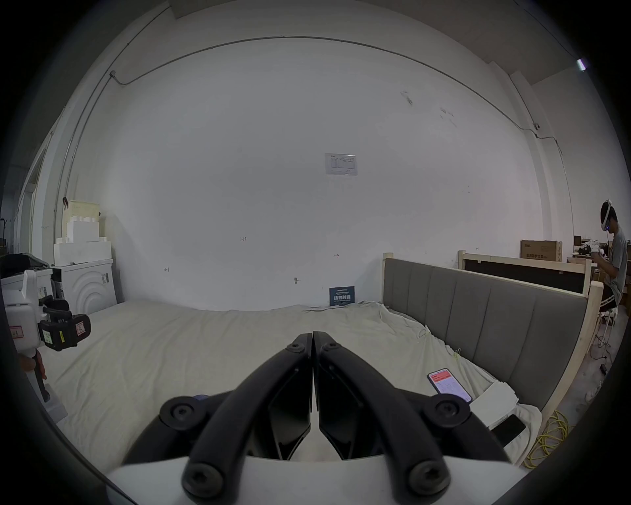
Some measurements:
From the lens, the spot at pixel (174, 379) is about 39.0 centimetres away.
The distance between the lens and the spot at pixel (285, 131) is 113.6 centimetres.
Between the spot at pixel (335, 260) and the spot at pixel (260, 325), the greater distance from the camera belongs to the spot at pixel (335, 260).
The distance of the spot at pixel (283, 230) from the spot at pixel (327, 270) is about 38.7 centimetres.
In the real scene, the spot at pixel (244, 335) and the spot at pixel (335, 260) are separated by 72.9 centimetres, point to point.
